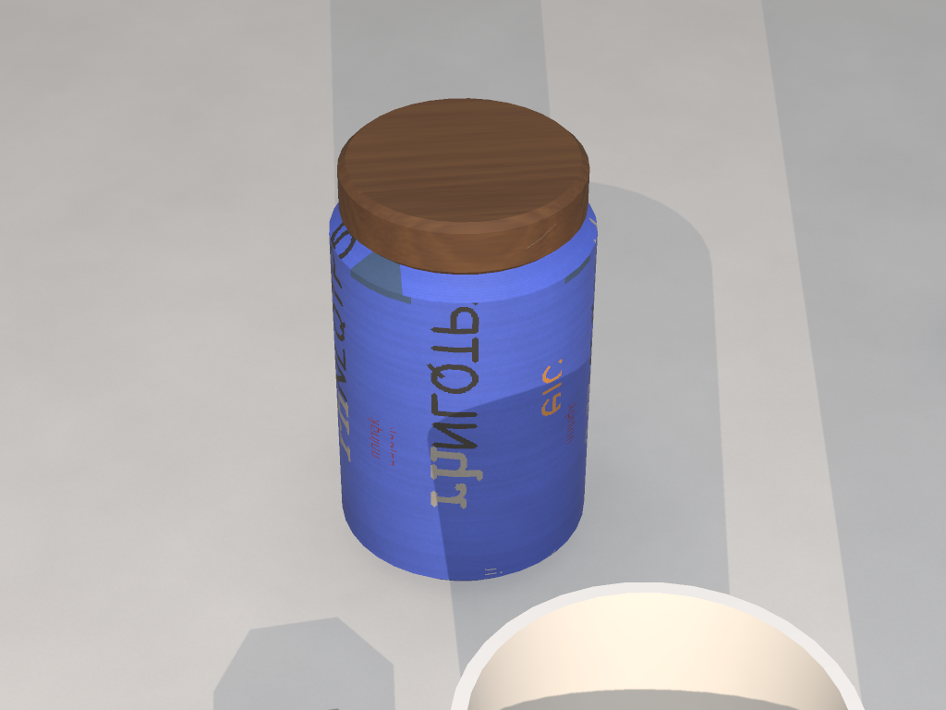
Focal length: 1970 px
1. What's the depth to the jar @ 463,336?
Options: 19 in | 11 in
19 in
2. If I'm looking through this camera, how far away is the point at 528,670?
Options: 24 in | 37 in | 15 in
15 in
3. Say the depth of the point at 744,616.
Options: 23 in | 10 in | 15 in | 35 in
15 in
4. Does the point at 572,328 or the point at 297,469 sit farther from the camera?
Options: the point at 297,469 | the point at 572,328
the point at 297,469
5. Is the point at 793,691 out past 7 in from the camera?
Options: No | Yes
Yes
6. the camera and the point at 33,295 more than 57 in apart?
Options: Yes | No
No
